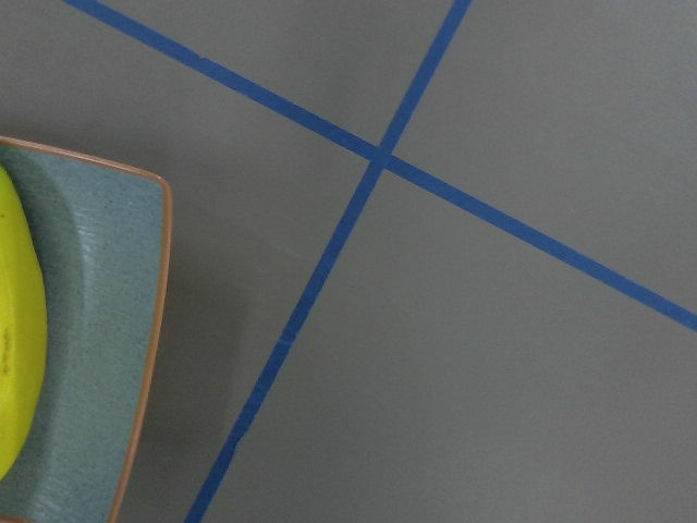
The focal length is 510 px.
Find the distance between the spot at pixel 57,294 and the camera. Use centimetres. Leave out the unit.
27.0
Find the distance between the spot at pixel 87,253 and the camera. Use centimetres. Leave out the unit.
27.0
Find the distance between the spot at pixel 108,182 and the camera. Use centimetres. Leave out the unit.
27.0
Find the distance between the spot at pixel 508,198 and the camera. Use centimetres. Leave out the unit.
35.1
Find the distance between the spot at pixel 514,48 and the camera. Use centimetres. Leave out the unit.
34.6
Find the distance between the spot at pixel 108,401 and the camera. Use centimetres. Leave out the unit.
27.4
